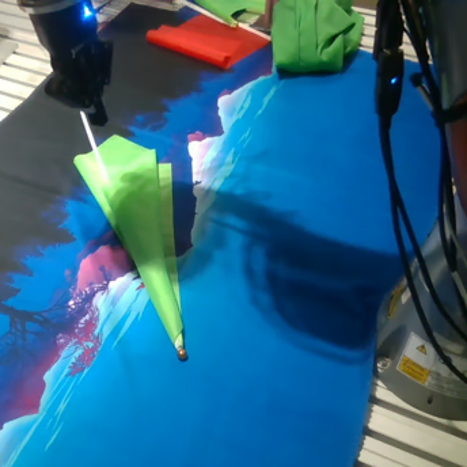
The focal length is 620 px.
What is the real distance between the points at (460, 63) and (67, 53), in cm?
43.9
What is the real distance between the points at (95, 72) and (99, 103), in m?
0.046
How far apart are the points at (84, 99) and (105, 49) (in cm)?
7.1
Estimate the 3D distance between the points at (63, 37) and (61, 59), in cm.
2.8
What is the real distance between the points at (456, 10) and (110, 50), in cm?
45.4
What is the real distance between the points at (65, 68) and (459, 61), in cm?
43.9
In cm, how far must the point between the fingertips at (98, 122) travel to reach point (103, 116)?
1.3
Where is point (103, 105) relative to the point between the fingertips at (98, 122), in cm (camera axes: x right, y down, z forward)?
0.9, -2.0, -1.6
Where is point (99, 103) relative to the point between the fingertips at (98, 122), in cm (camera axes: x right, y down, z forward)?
0.4, -2.1, -2.0
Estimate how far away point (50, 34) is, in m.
0.713
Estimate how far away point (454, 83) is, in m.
0.496
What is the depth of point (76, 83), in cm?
78.2
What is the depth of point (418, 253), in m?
0.715
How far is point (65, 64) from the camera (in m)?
0.739
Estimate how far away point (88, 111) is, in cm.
80.4
